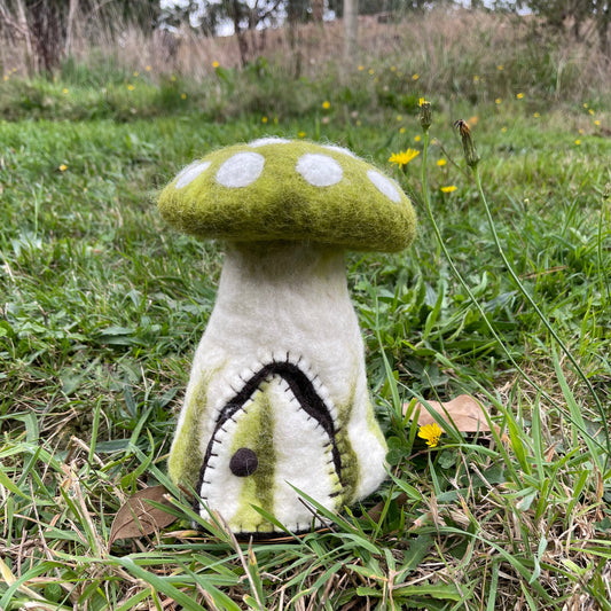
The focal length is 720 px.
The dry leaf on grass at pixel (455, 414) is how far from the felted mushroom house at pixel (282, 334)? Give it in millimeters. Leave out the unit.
160

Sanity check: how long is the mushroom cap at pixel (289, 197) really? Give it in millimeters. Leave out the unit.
137

